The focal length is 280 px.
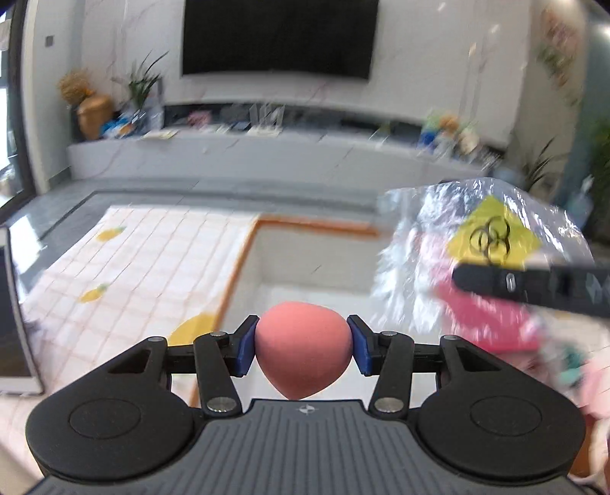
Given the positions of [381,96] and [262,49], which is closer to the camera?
[262,49]

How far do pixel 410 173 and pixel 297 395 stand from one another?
5.515 ft

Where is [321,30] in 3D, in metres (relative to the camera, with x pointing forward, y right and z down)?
(1.251, 0.082, -1.264)

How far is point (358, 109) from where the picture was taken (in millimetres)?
1613

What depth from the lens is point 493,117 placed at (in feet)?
4.934

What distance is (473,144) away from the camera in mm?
1559

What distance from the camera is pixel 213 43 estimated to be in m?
1.303

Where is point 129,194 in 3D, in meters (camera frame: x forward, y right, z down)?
(1.488, -1.093, -0.366)

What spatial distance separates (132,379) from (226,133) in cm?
169.8

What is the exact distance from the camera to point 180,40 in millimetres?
1330

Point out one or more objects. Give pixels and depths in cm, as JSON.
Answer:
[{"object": "grey counter", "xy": [266, 152], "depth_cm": 157.0}, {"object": "pink teardrop-shaped sponge", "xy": [302, 352], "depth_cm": 11.1}, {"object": "wall television", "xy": [278, 38], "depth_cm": 129.2}]

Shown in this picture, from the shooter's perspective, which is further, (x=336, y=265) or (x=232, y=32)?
(x=232, y=32)

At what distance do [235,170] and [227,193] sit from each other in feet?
0.652

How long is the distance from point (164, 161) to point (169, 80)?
0.588m

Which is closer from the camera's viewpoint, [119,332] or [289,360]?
[289,360]

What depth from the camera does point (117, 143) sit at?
5.003ft

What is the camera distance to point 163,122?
1.685 m

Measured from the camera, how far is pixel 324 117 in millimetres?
1665
